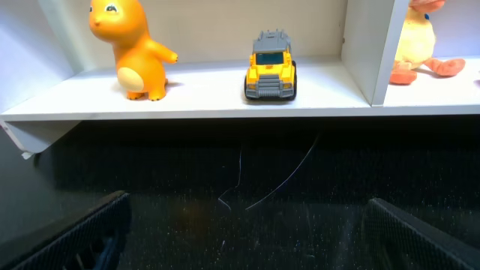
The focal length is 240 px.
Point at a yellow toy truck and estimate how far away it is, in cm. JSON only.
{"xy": [271, 79], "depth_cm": 28.1}
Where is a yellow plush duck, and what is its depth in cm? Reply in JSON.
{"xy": [417, 37], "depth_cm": 30.9}
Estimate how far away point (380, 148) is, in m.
0.353
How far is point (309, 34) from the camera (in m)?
0.423
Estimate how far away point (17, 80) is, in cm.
40.1
